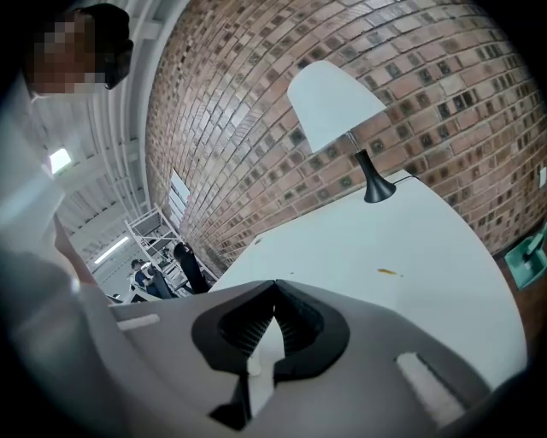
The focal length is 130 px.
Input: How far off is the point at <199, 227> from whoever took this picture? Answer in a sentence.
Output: The estimated depth of the point at <199, 227> from the camera is 128.9 cm.
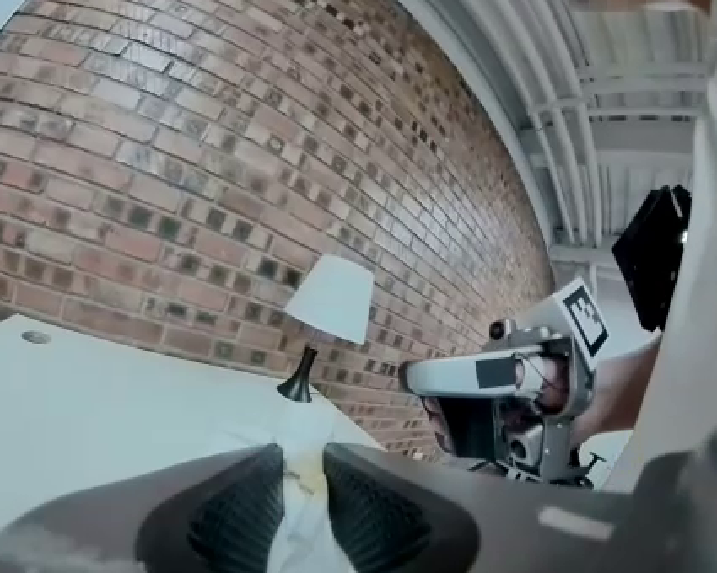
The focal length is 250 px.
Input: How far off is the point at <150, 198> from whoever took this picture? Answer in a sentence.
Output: The estimated depth of the point at <150, 198> from the camera is 42.7 cm.
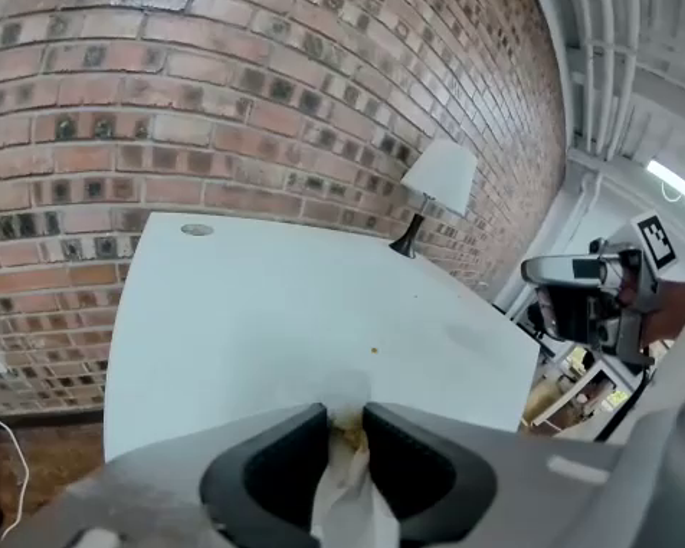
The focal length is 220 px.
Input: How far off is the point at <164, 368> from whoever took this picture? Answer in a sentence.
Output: The estimated depth of the point at <164, 368> from the camera is 13.3 cm.
